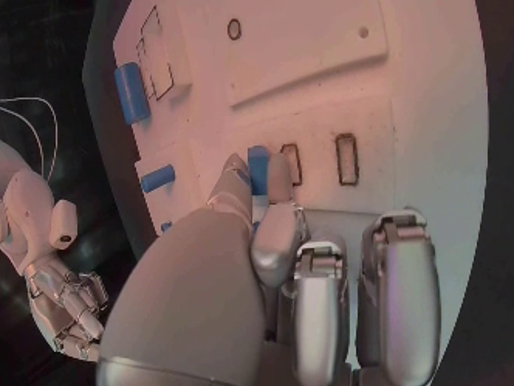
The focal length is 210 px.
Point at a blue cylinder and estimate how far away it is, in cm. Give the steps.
Position in the image: (132, 93)
Edges: (124, 63), (138, 119)
Size in the image = sqrt((138 - 124)^2 + (119 - 63)^2) = 58 px
Actual size ≈ 6.0 cm
Distance from the camera = focal length * actual size / size in the image = 210 * 6.0 / 58 = 21.7 cm
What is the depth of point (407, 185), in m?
0.094
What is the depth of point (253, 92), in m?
0.132
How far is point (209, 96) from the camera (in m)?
0.168
